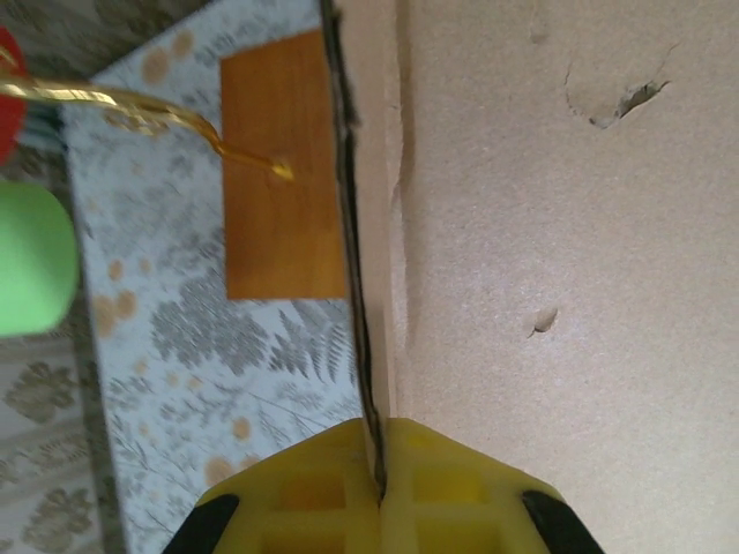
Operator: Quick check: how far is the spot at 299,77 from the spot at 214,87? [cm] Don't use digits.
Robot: eleven centimetres
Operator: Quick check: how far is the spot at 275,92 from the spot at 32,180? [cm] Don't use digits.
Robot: thirty-seven centimetres
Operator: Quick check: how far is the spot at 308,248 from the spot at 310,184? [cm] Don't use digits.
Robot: five centimetres
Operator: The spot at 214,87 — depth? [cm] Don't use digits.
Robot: forty-one centimetres
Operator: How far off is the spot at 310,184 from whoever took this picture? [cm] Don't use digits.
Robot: thirty-five centimetres
